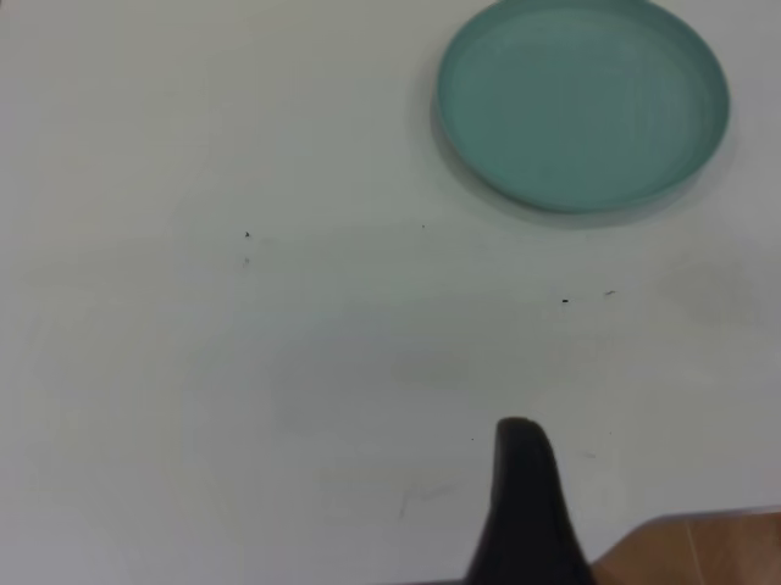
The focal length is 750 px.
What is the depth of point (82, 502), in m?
0.424
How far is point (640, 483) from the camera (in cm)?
41.6
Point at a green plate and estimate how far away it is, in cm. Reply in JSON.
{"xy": [581, 104], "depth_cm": 52.8}
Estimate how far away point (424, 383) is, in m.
0.446
